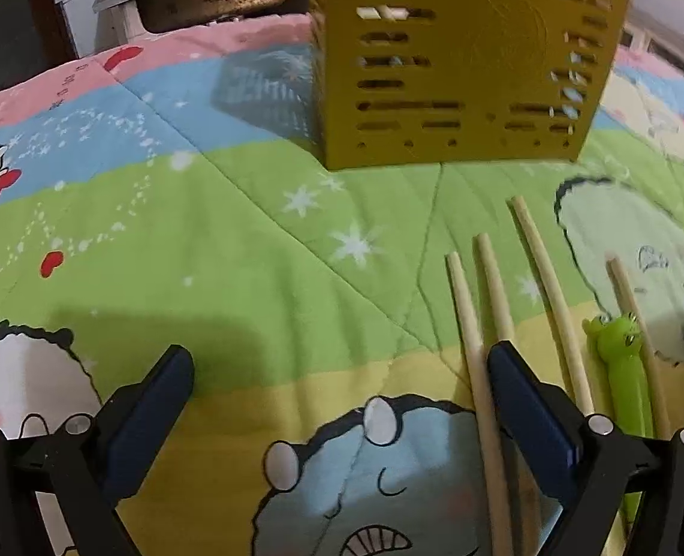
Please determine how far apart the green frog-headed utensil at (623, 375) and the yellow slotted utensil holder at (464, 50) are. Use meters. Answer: I'd say 0.140 m.
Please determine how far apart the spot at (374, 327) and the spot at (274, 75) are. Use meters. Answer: I'd say 0.176 m.
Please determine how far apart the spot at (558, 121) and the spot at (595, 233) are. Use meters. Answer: I'd say 0.062 m.
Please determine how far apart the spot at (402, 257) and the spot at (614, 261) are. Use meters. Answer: I'd say 0.100 m.
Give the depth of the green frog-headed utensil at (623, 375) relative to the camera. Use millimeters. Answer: 101 mm.
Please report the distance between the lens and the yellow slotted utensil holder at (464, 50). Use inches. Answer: Maybe 4.9 in.
